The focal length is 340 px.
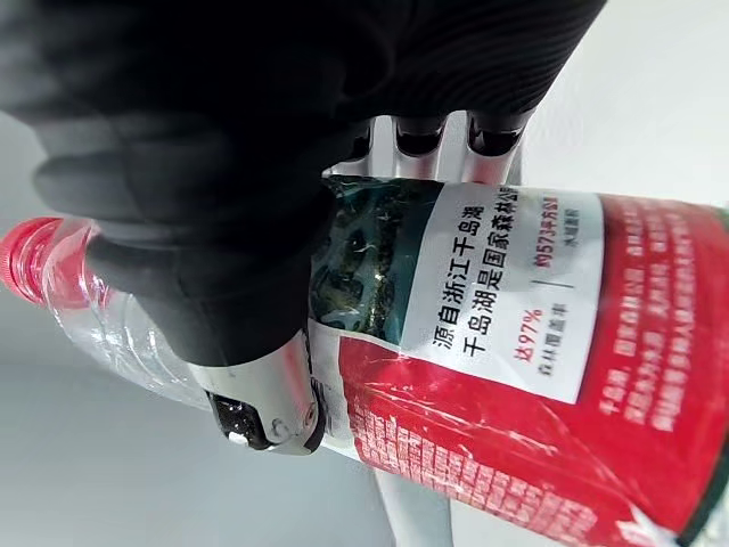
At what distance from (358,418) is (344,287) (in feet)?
0.115

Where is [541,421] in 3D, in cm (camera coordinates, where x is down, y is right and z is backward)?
(2.7, 3.8, -7.0)

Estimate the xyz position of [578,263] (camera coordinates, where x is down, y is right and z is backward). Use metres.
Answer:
(-0.005, 0.045, -0.069)

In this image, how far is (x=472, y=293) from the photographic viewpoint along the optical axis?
0.244 ft

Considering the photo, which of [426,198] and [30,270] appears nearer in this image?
[426,198]

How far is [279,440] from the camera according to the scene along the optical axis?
84mm

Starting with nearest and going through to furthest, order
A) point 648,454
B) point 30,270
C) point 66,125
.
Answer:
point 66,125
point 648,454
point 30,270

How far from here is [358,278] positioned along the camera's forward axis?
0.270 feet

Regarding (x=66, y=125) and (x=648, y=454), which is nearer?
(x=66, y=125)

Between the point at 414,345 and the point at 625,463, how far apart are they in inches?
1.77

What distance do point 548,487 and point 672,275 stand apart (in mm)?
49

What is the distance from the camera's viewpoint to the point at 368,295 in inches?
3.18

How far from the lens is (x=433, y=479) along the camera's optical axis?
0.290 feet

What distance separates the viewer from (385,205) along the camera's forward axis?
8.7 cm

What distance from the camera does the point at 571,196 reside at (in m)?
0.080

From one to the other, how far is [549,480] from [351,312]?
55 mm

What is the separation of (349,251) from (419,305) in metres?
0.022

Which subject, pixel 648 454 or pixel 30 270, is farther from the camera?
pixel 30 270

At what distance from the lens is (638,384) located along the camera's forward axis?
64 millimetres

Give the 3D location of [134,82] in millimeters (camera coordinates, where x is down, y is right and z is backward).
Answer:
(-22, -24, -38)

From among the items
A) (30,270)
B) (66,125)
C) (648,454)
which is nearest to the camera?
(66,125)

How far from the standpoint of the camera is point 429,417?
0.079 meters
